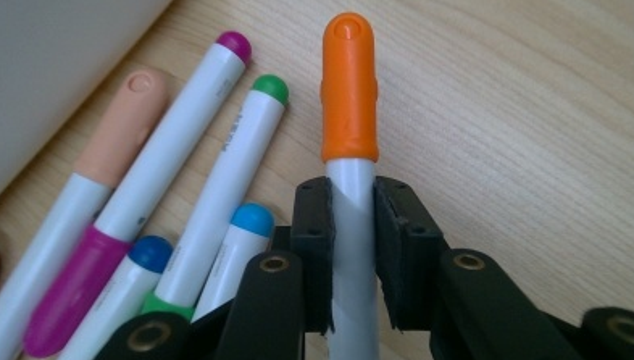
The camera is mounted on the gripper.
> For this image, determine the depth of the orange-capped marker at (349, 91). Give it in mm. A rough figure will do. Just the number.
97
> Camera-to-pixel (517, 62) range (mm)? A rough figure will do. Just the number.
140
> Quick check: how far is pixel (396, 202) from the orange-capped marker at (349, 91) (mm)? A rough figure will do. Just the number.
34
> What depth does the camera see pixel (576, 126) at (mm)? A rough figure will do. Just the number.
135
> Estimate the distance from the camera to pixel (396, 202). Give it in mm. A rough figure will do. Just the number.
85
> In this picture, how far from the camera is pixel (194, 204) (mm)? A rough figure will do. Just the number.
137
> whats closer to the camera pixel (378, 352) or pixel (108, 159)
pixel (378, 352)
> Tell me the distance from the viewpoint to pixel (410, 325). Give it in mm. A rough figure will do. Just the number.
76
